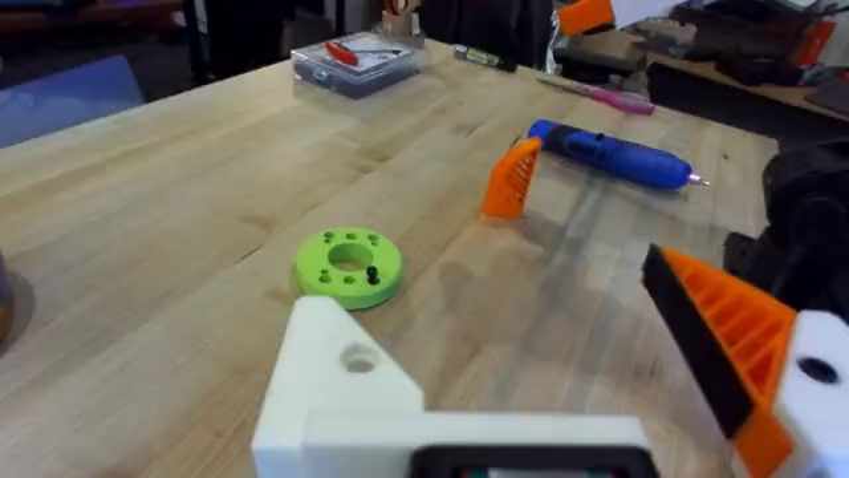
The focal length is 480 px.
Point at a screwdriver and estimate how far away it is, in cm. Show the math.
Position in the image: (650, 166)
Edges: (528, 132), (709, 184)
Size in pixels = sqrt((709 - 528)^2 + (184 - 132)^2) = 188 px
Actual size: about 24.9 cm
Depth = focal length * actual size / size in pixels = 480 * 24.9 / 188 = 63.6 cm
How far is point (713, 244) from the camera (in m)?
0.532
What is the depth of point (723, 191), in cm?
63.4
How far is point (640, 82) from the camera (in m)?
1.488
